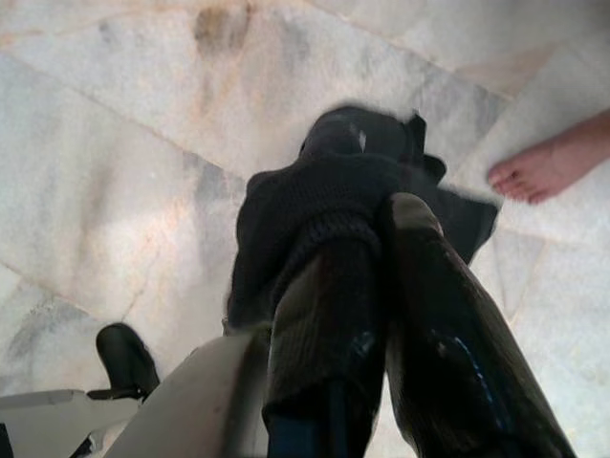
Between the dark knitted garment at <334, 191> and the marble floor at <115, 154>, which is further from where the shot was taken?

marble floor

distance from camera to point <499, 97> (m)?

0.655

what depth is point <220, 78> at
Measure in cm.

67.0

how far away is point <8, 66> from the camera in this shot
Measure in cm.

68.3

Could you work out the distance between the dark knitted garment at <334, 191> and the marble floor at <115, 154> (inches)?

26.7

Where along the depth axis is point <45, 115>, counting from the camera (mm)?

674

